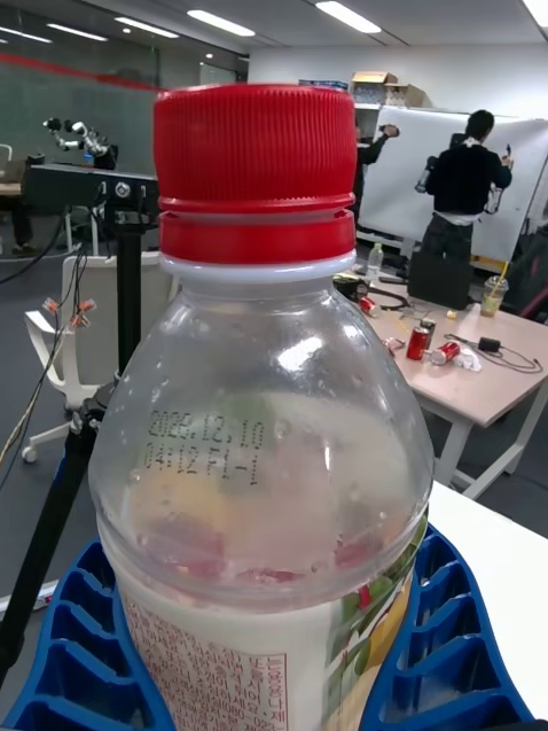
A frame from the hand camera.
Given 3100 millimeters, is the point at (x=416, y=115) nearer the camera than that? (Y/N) N
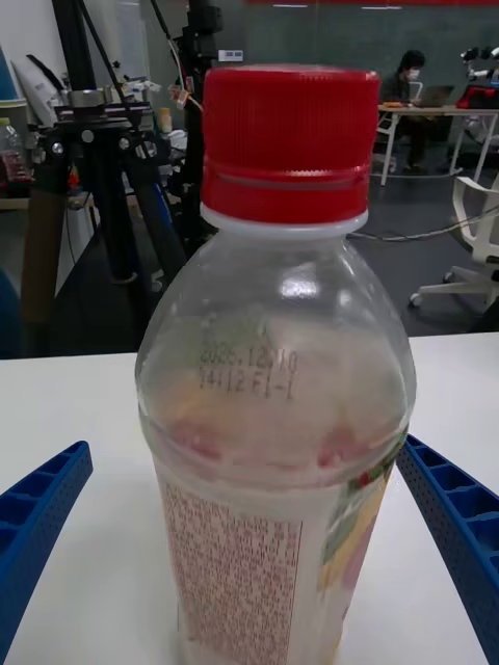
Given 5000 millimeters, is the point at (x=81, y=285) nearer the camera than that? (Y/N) Y
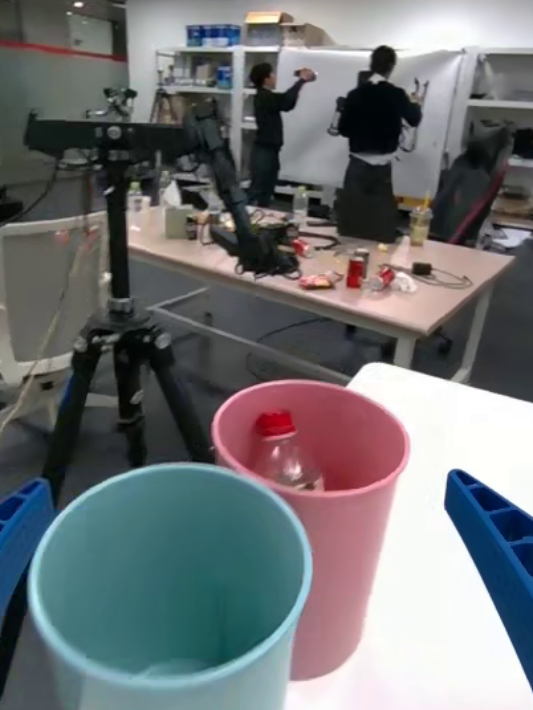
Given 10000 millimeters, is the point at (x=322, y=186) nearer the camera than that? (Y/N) Y
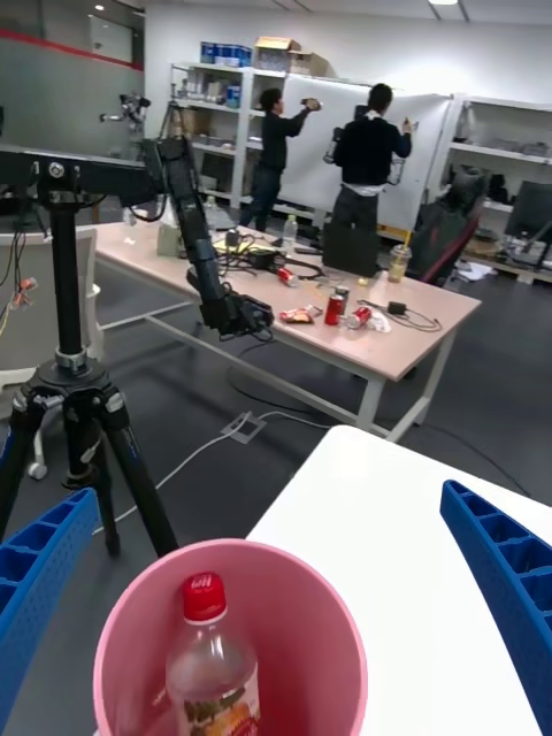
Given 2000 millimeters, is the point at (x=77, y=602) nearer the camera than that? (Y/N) Y
